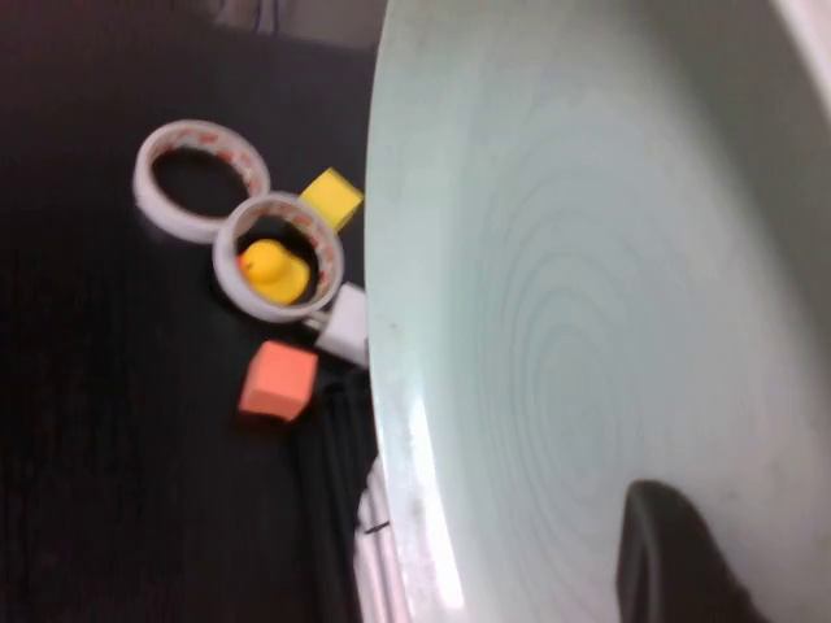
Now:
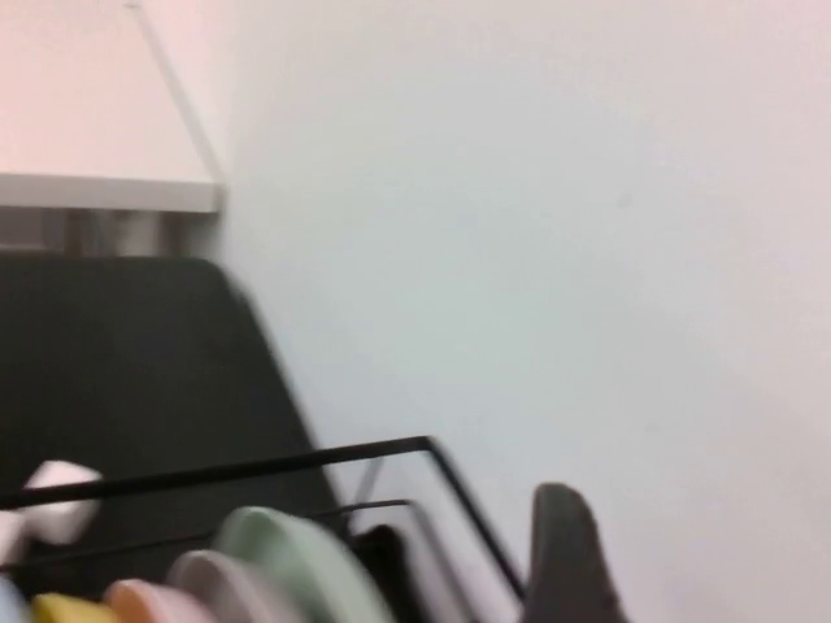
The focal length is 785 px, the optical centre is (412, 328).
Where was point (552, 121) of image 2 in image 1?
out of view
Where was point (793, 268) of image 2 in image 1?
out of view
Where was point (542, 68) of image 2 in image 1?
out of view
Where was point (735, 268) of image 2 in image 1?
out of view
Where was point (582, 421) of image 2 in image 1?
out of view
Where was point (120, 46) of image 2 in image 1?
out of view
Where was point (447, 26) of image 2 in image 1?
out of view
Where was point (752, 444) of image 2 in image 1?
out of view
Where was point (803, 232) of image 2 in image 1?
out of view
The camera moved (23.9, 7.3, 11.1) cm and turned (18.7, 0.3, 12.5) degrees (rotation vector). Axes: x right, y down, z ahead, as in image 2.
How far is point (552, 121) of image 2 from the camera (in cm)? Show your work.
In image 1: out of view, so can't triangulate
Depth ~ 36.1 cm
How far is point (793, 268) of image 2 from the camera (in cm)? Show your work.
In image 1: out of view, so can't triangulate
Depth ~ 26.5 cm
